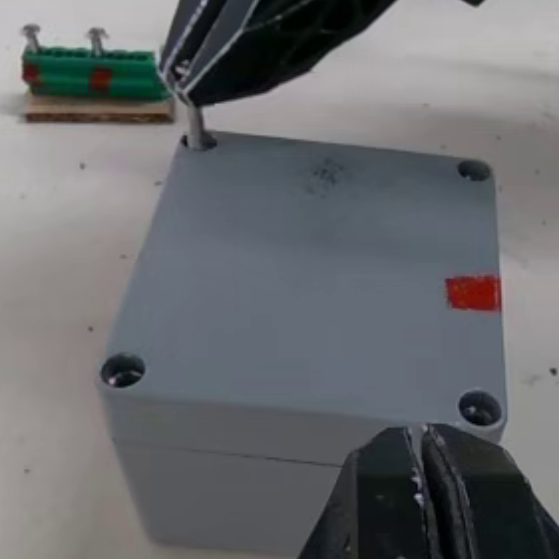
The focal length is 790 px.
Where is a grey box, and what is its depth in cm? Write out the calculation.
Location: (313, 301)
Edges: (112, 330), (504, 367)
Size in the image = √((504 − 112)² + (367 − 330)²) = 394 px
Actual size ≈ 6.9 cm
Distance = focal length × actual size ÷ size in the image = 790 × 6.9 ÷ 394 = 13.8 cm
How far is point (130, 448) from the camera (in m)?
0.14
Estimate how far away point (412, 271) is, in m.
0.15
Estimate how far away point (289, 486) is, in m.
0.15
